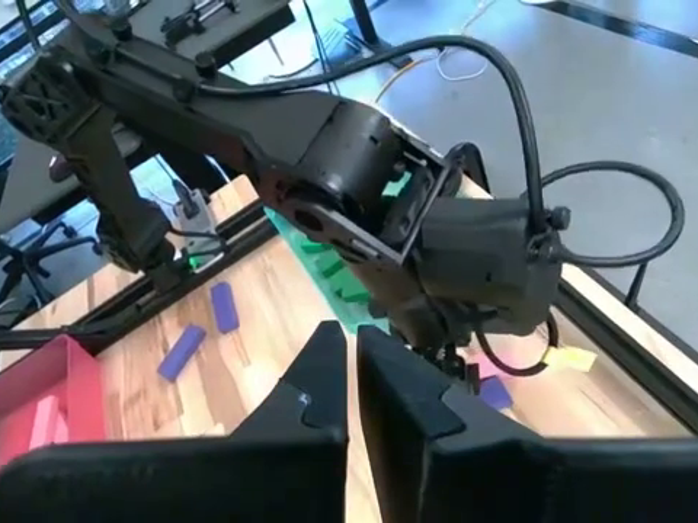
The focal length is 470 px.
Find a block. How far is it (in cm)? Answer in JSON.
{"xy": [191, 339], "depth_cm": 61.8}
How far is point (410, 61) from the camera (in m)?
2.339
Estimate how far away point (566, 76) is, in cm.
184.7
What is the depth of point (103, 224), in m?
0.557
